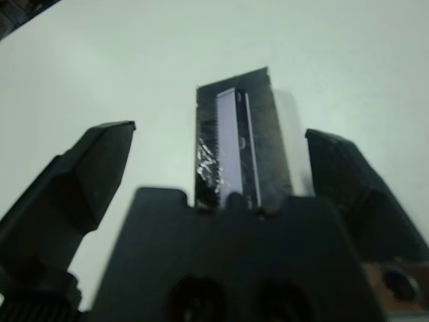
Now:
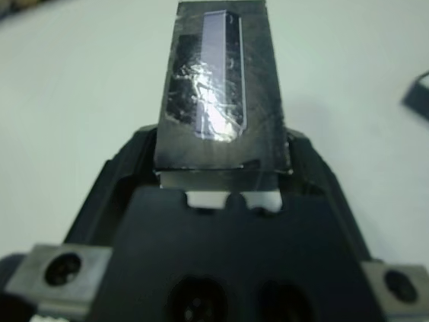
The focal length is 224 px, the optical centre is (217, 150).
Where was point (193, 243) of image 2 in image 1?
on the gripper
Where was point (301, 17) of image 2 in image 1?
out of view
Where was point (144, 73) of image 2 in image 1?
[205, 35]
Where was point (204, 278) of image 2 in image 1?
on the gripper
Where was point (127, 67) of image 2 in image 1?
[187, 27]
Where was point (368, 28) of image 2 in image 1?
out of view
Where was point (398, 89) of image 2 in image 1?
out of view
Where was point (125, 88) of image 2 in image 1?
[184, 54]
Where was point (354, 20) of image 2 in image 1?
out of view
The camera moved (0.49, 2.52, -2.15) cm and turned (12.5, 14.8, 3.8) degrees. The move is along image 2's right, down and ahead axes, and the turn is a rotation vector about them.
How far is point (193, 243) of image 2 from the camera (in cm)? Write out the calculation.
Match in image 1: it moves with the camera, so can't triangulate
Depth by eye ≈ 4.7 cm
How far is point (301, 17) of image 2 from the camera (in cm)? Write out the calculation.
Match in image 1: out of view, so can't triangulate
Depth by eye ≈ 27.0 cm
